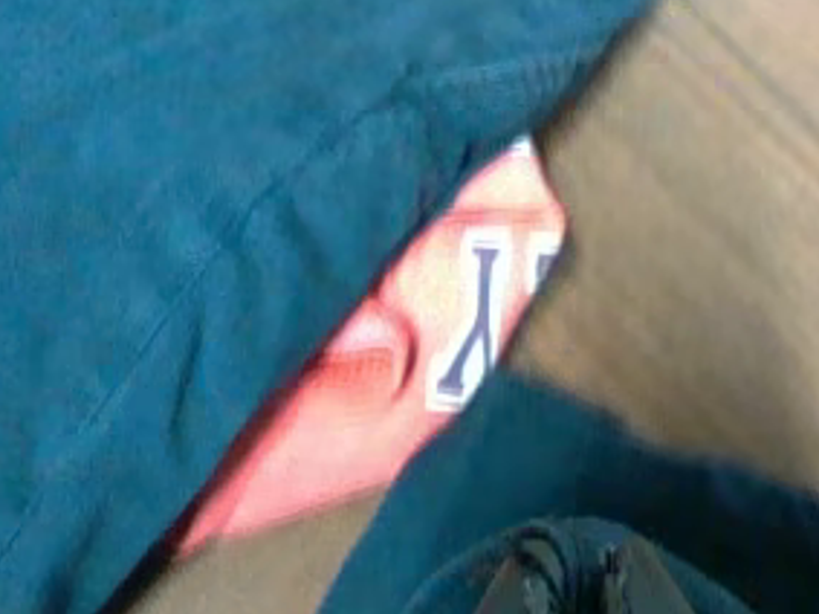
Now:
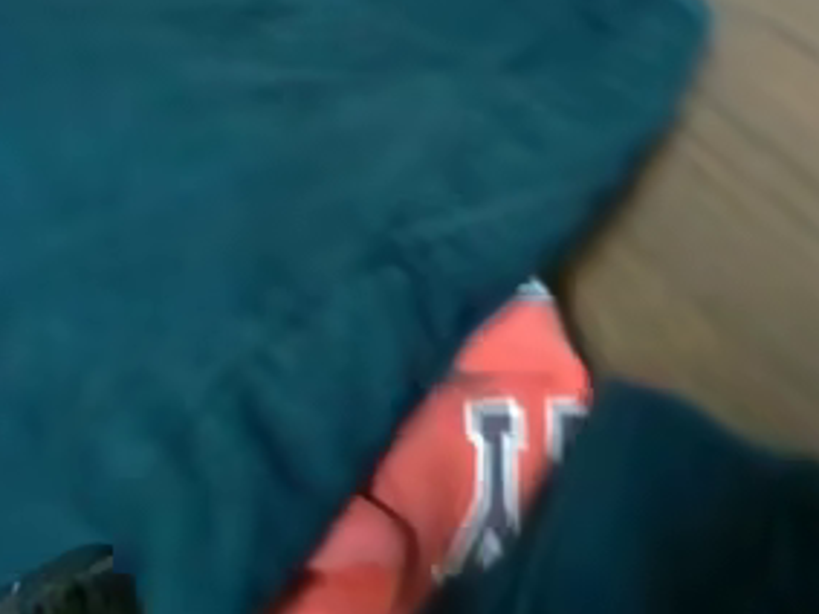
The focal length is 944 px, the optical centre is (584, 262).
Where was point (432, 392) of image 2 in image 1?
[437, 217]
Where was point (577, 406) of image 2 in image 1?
[553, 245]
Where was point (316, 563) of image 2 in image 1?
[334, 347]
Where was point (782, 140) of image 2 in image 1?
[743, 41]
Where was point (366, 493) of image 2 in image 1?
[376, 296]
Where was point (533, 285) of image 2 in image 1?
[522, 140]
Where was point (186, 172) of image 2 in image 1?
[226, 8]
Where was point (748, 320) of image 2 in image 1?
[700, 194]
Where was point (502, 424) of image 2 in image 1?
[491, 252]
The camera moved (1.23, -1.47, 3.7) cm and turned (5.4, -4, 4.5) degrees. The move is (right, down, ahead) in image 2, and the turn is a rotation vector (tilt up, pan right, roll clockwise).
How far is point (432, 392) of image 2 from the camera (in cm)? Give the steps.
Same point in image 1: (437, 217)
Lens distortion: small
With the camera's turn undone = (437, 217) rotated by (-5.4, 4, -4.5) degrees = (504, 315)
Shift in y = 315 - 392 = -77 px
Pixels from centre = 315 - 262 = 53 px
Depth = (focal length * move down - pixels from centre * move ahead) / shift = (944 * (-1.47) - 53 * 3.7) / (-77) = (-1387.68 - 196.1) / (-77) = -1583.78 / (-77) = 20.6 cm
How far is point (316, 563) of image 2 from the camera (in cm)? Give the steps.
Same point in image 1: (334, 347)
Lens distortion: small
With the camera's turn undone = (334, 347) rotated by (-5.4, 4, -4.5) degrees = (411, 452)
Shift in y = 452 - 563 = -111 px
Pixels from centre = 452 - 262 = 190 px
Depth = (focal length * move down - pixels from centre * move ahead) / shift = (944 * (-1.47) - 190 * 3.7) / (-111) = (-1387.68 - 703) / (-111) = -2090.68 / (-111) = 18.8 cm
